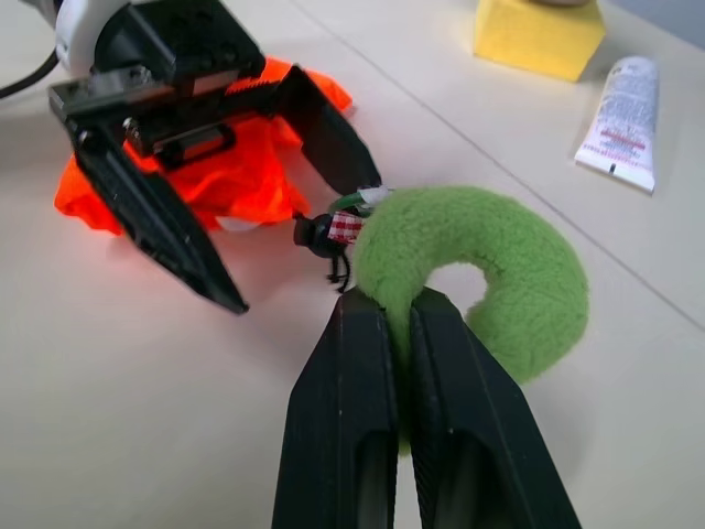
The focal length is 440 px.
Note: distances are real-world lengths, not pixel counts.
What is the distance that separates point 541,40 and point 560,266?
0.371 m

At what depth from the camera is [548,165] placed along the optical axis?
12.56 inches

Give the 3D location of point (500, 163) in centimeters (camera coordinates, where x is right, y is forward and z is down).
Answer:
(11.0, 31.1, -7.2)

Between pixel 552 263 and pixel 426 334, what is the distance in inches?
1.55

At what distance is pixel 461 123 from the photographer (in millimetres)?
333

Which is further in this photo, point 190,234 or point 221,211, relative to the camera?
point 221,211

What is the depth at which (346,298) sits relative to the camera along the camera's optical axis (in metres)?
0.084

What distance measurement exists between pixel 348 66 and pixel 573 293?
314mm

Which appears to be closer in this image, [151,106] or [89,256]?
[151,106]

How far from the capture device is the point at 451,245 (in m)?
0.088

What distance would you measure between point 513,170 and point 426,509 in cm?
28.4

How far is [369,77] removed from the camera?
34.8 centimetres

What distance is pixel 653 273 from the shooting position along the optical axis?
26.9 centimetres

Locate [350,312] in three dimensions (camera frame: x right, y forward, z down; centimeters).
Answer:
(0.1, 7.7, 0.9)

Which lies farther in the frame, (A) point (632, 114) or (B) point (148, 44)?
(A) point (632, 114)

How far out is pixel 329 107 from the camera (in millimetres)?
188

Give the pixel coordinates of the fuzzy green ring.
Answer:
[487,269]

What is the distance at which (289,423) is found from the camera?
6.2cm
